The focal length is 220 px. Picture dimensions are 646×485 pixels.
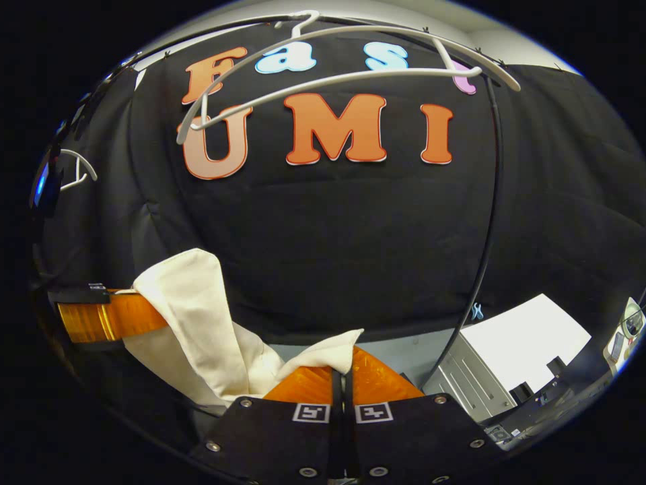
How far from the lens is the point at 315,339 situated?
1.175m

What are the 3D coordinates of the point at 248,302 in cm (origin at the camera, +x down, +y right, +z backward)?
(35.2, -39.3, -103.7)

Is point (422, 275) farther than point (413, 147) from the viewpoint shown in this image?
Yes

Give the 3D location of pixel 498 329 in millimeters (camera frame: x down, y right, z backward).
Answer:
(327, 573, -474)

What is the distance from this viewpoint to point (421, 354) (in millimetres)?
992

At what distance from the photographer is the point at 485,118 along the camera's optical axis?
0.643 m

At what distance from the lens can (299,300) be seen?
3.444ft

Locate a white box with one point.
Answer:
[513,356]

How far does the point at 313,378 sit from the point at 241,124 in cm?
85.0

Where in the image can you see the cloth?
(203, 330)

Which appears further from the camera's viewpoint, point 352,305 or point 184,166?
point 352,305

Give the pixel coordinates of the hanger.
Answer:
(338, 75)

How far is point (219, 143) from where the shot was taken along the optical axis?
0.665 m

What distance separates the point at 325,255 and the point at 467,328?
0.658 meters

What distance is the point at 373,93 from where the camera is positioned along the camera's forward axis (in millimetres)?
618

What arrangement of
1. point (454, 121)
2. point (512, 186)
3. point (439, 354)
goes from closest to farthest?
point (454, 121) < point (512, 186) < point (439, 354)

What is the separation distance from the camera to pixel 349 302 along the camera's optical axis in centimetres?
106.8

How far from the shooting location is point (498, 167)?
0.293 m

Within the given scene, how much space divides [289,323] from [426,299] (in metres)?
0.794

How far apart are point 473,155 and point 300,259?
3.199 feet
